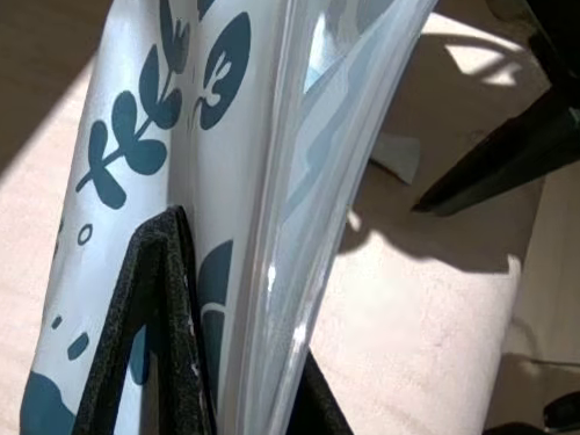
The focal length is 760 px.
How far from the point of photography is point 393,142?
0.34 meters

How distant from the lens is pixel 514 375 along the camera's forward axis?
48.20 inches

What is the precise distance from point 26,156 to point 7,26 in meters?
0.08

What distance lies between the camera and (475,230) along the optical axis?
33.6 centimetres

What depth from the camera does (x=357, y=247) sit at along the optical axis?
313 mm

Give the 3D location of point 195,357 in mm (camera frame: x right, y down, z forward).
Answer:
(-11, 17, 90)

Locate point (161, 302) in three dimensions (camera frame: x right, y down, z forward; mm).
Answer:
(-18, 12, 102)

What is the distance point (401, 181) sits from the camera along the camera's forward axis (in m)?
0.34

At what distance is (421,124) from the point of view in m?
0.36

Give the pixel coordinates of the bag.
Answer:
(262,66)

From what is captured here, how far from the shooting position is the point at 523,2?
0.26m

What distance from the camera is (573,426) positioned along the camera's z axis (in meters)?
0.63
